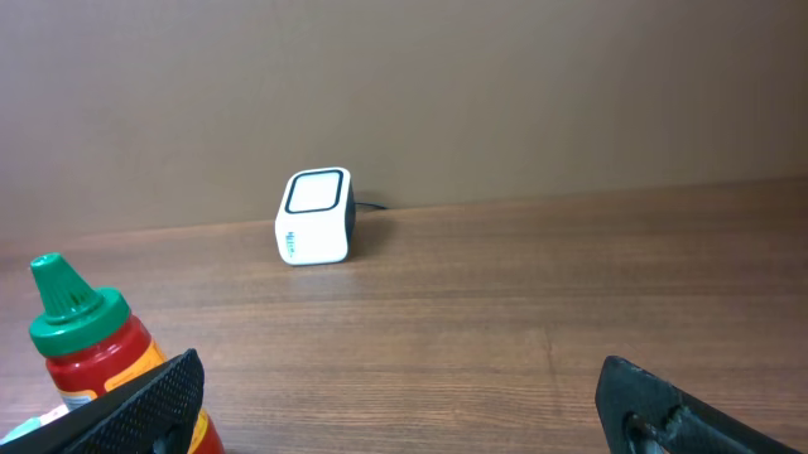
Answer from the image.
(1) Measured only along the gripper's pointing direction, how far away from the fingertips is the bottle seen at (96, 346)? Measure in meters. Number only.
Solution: 0.08
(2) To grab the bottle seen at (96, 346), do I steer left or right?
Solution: left
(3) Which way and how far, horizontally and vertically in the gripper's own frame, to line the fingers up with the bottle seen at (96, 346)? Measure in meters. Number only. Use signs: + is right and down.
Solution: -0.14, 0.06
